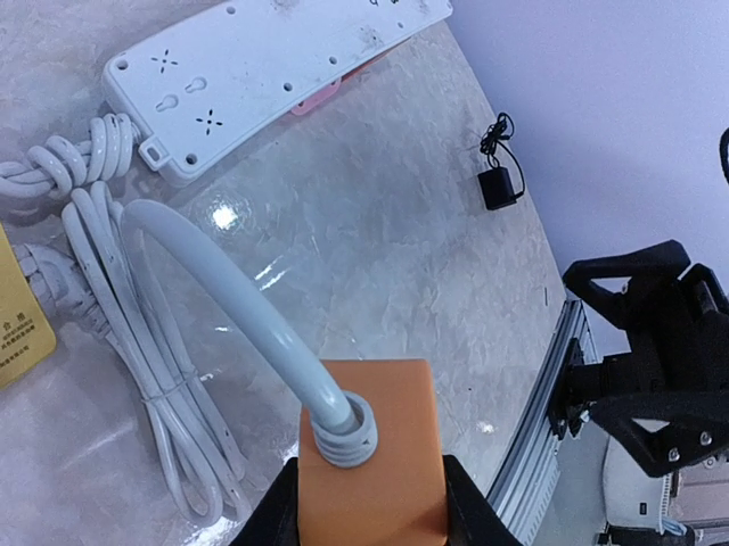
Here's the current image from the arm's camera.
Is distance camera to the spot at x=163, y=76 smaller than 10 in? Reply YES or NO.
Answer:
YES
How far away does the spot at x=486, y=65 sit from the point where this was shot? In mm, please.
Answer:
629 mm
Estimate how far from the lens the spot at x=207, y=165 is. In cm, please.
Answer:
19 cm
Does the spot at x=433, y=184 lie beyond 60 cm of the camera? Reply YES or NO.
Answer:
NO
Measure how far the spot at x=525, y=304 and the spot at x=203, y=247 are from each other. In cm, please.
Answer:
53 cm
